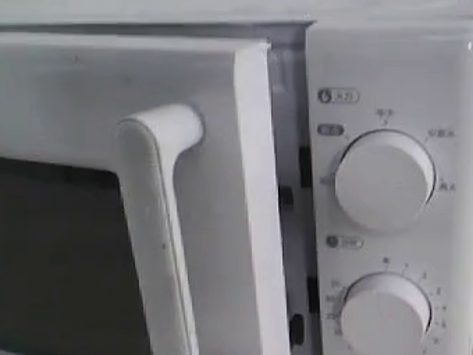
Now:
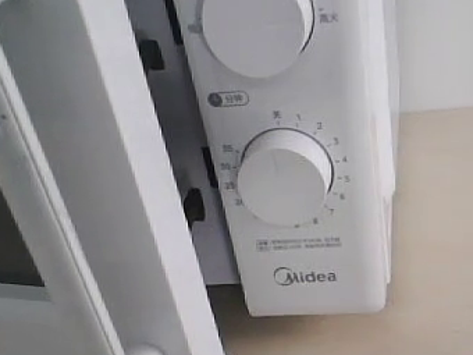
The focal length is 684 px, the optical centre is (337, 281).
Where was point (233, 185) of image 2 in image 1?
[334, 316]
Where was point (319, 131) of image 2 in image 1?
[423, 280]
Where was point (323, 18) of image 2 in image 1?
[442, 187]
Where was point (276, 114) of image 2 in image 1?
[385, 260]
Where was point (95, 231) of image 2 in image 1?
[211, 347]
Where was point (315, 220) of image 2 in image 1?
out of view
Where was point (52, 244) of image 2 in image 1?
out of view
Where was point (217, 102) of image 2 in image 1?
[334, 243]
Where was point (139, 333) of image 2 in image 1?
out of view
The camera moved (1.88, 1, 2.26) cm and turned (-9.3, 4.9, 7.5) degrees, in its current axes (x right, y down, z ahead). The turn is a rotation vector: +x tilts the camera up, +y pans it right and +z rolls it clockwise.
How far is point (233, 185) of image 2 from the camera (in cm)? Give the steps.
Same point in image 1: (334, 316)
Lens distortion: small
With the camera's turn undone = (334, 316) rotated by (9.3, -4.9, -7.5) degrees = (273, 209)
Disparity in x = 273 - 233 = 40 px
Pixels from centre = 273 - 337 = -64 px
Depth = (focal length * move right - pixels from centre * move ahead) / disparity = (684 * 1.88 - (-64) * 2.26) / 40 = (1285.92 - (-144.64)) / 40 = 1430.56 / 40 = 35.8 cm
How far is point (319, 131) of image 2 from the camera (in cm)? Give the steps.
Same point in image 1: (423, 280)
Lens distortion: small
With the camera's turn undone = (423, 280) rotated by (9.3, -4.9, -7.5) degrees = (357, 161)
Disparity in x = 357 - 319 = 38 px
Pixels from centre = 357 - 337 = 20 px
Depth = (focal length * move right - pixels from centre * move ahead) / disparity = (684 * 1.88 - 20 * 2.26) / 38 = (1285.92 - 45.2) / 38 = 1240.72 / 38 = 32.7 cm
